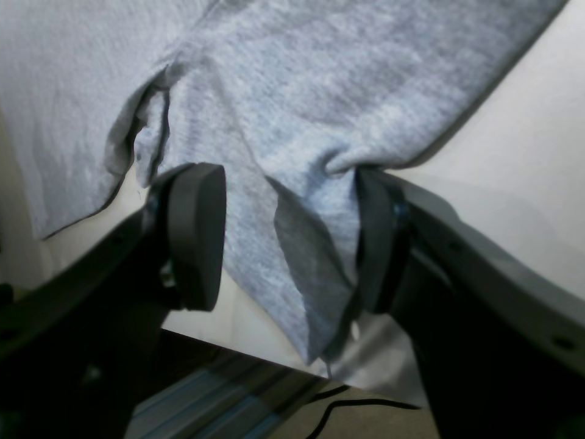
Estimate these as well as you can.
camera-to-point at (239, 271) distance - 16.0 cm
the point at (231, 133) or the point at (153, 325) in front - The point at (153, 325)
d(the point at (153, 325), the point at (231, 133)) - 9.3 cm
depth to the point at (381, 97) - 10.3 cm
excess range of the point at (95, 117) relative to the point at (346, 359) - 10.2 cm
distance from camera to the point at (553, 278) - 8.8 cm
